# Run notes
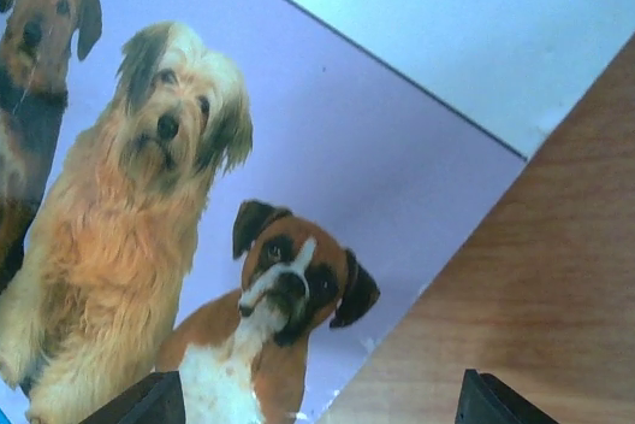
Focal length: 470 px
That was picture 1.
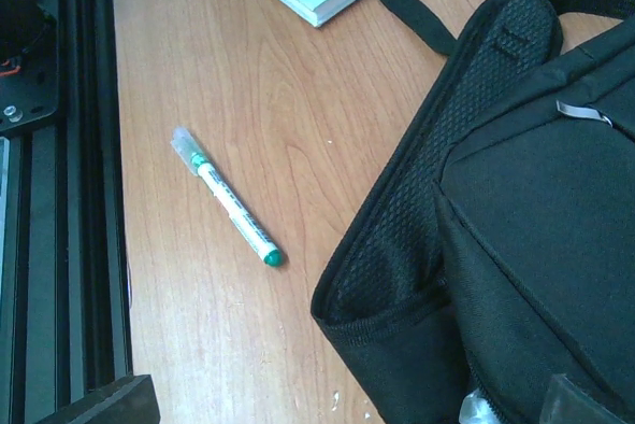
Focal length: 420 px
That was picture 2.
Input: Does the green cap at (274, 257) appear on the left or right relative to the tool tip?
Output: Left
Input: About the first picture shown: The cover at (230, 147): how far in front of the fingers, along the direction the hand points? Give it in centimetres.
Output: ~3.8 cm
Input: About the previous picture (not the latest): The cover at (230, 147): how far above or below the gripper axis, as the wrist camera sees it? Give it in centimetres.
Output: 4.1 cm up
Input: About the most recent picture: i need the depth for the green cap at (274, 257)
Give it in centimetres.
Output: ~26.2 cm
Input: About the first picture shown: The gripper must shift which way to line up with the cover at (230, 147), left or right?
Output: Left
